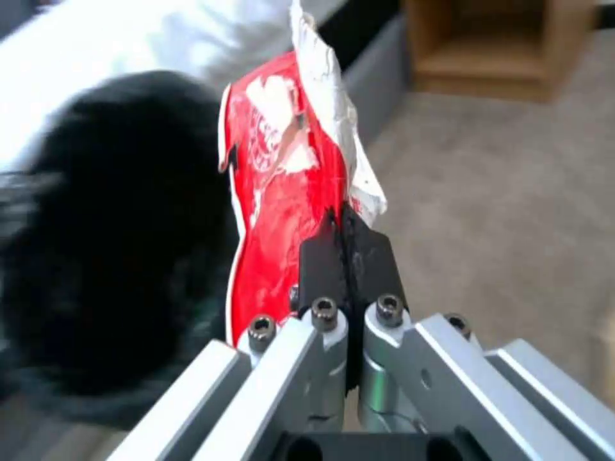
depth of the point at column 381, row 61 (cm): 96.6
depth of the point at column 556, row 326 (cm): 50.4
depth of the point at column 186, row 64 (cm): 61.1
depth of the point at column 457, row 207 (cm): 72.7
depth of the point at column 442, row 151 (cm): 86.0
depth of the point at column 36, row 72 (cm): 49.1
